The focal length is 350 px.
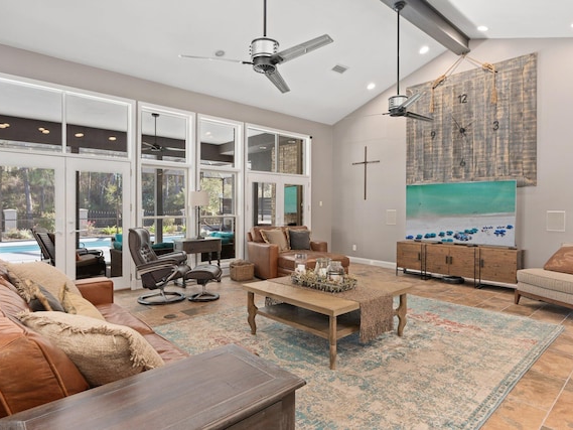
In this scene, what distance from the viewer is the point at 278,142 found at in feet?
25.9

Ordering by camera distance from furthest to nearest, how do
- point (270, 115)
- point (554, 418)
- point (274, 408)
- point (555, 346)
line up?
1. point (270, 115)
2. point (555, 346)
3. point (554, 418)
4. point (274, 408)

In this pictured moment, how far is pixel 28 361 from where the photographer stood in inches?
41.7

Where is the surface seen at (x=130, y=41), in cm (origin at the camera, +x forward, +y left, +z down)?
(494, 216, -240)

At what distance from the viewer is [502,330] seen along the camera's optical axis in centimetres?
376

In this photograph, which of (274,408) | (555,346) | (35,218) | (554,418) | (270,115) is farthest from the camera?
(270,115)

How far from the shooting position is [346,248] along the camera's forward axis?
8.56 metres

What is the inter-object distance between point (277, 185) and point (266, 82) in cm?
226

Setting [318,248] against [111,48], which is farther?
[318,248]

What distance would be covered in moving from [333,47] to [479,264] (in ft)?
14.4

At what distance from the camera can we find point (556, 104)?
5507 millimetres

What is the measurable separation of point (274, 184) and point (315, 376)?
17.7 feet

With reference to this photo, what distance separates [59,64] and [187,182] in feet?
8.14

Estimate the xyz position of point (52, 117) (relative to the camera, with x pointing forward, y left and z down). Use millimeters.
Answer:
(5071, 3316, -1387)

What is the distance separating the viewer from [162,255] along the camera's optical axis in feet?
18.1

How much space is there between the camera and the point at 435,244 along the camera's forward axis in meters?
6.45

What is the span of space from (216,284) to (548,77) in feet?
20.8

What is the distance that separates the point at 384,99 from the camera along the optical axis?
7789mm

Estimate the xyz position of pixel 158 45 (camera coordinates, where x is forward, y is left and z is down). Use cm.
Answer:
(511, 184, -243)

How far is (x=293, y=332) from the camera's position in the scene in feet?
12.0

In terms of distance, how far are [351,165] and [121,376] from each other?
7708mm

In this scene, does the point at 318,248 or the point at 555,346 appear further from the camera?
the point at 318,248

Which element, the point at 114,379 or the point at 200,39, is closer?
the point at 114,379
